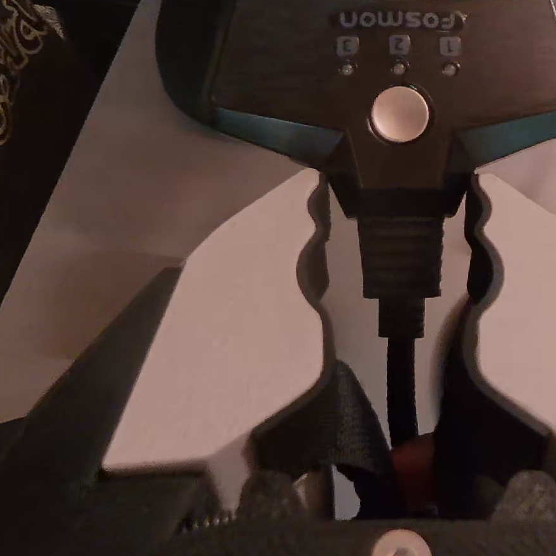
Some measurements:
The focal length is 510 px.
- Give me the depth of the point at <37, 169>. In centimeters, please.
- Roughly 27.8 centimeters
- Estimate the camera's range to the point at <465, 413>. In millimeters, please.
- Roughly 77 millimeters
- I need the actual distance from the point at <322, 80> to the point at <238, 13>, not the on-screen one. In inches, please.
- Roughly 1.1 inches
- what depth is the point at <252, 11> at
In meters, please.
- Roughly 0.130 meters
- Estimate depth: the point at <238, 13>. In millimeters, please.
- Roughly 130 millimeters
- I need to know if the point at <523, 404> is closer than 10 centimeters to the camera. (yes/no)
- Yes
